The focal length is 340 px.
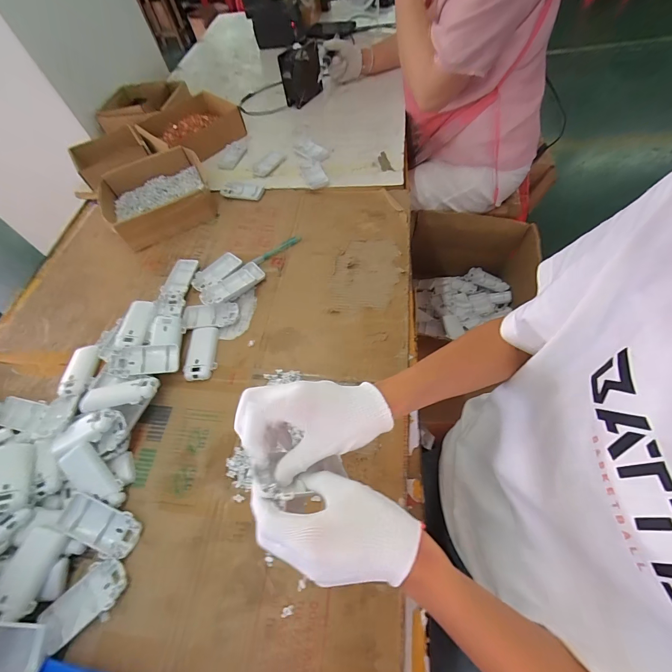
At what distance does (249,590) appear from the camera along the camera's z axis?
38.5cm

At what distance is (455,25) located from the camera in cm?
58.4

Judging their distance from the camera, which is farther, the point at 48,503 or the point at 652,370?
the point at 48,503

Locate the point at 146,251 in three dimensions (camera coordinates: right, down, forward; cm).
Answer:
(-38.0, -17.0, 68.4)

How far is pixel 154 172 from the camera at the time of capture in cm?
76.3

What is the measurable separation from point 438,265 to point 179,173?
0.68 meters

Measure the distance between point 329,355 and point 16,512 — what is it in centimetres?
43.0

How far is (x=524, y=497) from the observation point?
0.38 m

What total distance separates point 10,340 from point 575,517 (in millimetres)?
868

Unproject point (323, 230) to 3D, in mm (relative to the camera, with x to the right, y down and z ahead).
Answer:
(-25, -210, 678)

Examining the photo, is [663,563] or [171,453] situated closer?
[663,563]

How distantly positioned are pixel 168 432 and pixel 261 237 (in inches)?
15.37

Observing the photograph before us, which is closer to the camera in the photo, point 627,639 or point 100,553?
point 627,639

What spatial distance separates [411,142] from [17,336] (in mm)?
924

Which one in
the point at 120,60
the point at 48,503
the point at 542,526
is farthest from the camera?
the point at 120,60

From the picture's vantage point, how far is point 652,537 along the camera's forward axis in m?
0.22

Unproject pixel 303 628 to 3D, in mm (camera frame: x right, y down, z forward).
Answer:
(-35, 313, 366)

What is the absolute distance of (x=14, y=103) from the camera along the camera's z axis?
92.6 cm

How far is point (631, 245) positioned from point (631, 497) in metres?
0.18

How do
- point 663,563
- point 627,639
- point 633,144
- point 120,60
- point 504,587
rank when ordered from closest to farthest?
point 663,563
point 627,639
point 504,587
point 120,60
point 633,144

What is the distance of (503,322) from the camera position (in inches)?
16.18

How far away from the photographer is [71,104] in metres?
0.83

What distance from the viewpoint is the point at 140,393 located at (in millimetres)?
467
